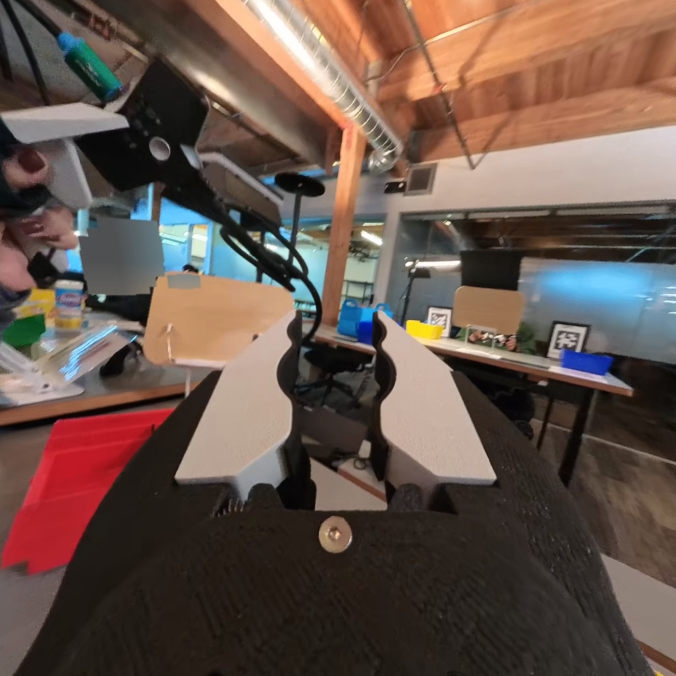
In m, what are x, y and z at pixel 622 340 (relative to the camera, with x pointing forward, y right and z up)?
(2.891, 2.901, -0.023)

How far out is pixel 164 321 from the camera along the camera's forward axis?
27.12 inches

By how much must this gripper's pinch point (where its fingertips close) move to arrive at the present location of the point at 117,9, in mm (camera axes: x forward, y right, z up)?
(1373, -1186, 1753)

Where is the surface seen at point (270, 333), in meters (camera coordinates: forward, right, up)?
(0.114, -0.027, 0.002)

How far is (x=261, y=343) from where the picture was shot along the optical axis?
0.11m

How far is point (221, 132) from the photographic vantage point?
4.34 meters

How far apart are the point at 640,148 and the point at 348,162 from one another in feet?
9.25

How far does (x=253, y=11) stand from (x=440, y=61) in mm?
1703

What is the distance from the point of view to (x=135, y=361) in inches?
38.39

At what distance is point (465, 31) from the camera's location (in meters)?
2.37

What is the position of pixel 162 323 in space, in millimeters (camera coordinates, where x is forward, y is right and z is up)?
(687, -425, 36)

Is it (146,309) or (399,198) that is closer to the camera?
(146,309)

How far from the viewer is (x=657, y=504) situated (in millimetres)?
1985

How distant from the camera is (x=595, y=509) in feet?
5.94

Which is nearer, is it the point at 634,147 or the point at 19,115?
the point at 19,115

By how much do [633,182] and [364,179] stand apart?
309.2 centimetres

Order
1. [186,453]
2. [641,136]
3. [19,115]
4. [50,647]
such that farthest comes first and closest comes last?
[641,136] > [19,115] > [186,453] > [50,647]

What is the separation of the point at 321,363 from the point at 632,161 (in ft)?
11.84

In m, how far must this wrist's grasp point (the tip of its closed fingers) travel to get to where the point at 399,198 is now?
4.51

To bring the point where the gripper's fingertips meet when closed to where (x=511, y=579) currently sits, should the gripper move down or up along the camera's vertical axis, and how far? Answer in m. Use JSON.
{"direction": "down", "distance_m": 0.051}

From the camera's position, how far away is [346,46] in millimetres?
2586

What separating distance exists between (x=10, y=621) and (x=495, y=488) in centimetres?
50.3

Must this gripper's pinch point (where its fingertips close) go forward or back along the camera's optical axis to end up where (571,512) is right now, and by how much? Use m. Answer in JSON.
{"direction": "back", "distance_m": 0.096}

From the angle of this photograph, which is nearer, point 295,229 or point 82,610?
point 82,610

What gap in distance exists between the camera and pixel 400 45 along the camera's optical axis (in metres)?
2.63

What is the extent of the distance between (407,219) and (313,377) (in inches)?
108.17

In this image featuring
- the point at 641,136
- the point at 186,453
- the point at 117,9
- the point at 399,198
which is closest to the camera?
the point at 186,453
